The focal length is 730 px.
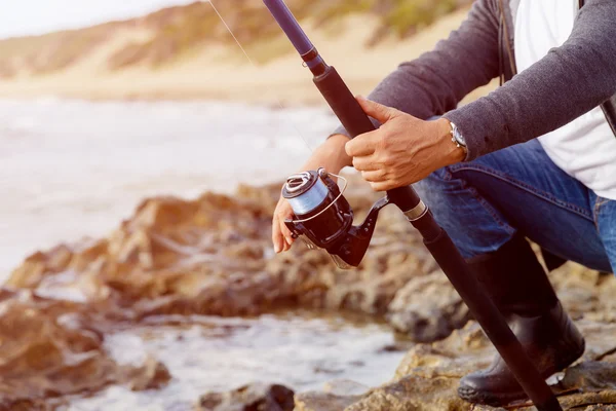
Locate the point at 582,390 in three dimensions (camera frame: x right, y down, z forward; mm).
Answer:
(747, 504, 1974)

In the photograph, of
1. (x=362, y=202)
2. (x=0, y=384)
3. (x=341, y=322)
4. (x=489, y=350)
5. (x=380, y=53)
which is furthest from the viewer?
(x=380, y=53)

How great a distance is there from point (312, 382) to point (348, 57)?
24207 mm

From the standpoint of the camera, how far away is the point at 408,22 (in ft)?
82.7

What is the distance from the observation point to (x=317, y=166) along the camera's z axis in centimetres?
178

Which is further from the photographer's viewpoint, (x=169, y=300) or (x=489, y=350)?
(x=169, y=300)

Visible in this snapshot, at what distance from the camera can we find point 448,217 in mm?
1957

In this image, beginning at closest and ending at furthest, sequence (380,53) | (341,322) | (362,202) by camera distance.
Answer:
1. (341,322)
2. (362,202)
3. (380,53)

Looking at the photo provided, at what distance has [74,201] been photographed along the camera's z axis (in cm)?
1294

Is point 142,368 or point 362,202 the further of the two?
point 362,202

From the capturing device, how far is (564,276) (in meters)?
3.71

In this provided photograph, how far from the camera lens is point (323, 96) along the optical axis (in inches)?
60.1

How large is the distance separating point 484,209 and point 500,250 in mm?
123

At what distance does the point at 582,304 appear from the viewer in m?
3.29

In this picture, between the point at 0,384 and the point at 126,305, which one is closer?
the point at 0,384

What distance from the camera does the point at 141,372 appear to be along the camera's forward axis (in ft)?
11.5

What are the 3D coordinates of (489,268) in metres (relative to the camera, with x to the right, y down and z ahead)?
(0.49, 0.17, 1.96)

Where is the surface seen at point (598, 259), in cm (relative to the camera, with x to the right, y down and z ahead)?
(78, 15, 196)

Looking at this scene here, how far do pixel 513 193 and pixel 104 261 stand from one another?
393 centimetres

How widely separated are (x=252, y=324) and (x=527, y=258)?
258 centimetres

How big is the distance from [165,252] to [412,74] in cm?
364

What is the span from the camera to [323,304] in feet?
14.5

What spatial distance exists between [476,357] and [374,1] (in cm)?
2810
